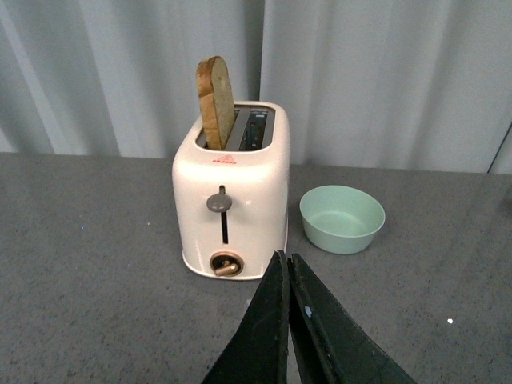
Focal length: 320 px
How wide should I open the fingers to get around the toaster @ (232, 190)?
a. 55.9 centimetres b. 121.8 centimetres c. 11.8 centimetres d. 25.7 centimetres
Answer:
c.
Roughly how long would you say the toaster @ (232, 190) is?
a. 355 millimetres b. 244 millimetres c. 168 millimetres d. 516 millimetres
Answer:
c.
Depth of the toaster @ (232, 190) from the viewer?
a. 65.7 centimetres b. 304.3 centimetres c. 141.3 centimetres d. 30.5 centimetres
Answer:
d.
